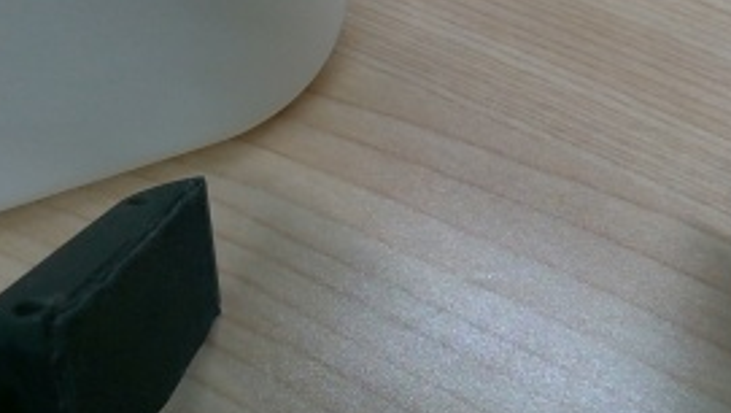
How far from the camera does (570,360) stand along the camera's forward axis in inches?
3.62

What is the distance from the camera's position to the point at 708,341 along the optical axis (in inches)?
3.49

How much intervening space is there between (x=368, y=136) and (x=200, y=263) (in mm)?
42

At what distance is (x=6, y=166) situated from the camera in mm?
103

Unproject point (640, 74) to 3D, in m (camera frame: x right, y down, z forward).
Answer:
(0.056, -0.027, 0.113)

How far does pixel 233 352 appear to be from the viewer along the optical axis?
98 mm

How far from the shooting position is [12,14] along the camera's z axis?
82 millimetres

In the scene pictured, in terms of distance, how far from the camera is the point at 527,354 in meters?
0.09

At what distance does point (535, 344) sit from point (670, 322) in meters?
0.02

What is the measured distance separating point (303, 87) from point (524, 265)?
2.11 inches

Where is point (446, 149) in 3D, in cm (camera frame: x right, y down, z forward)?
(1.5, -1.0, 10.7)

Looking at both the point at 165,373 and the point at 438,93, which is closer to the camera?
the point at 165,373

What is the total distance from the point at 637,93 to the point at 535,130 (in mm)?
24

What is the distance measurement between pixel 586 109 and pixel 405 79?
3.6cm

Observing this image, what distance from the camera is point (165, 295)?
75mm

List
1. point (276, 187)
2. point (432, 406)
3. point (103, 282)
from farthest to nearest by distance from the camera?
point (276, 187) → point (432, 406) → point (103, 282)

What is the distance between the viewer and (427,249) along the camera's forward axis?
0.328ft

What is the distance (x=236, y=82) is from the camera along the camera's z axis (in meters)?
0.10

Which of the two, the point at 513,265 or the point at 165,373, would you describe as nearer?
the point at 165,373

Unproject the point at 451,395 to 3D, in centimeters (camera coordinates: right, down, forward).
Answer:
(1.3, 2.9, 9.1)

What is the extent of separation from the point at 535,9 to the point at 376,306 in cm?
7.3

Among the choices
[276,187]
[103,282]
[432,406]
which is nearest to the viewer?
[103,282]

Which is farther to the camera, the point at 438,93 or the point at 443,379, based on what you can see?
the point at 438,93
